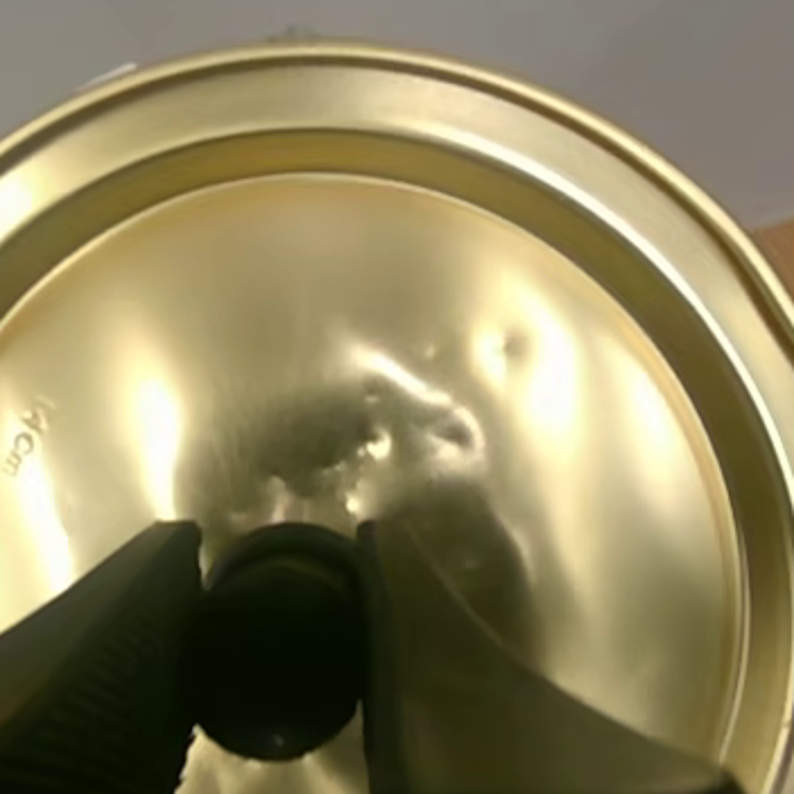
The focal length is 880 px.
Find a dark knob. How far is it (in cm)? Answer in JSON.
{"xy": [277, 654], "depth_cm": 11.5}
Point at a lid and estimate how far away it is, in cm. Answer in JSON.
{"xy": [426, 313], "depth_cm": 14.1}
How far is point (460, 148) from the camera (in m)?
0.134
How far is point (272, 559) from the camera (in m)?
0.120
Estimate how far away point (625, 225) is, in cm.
13.1
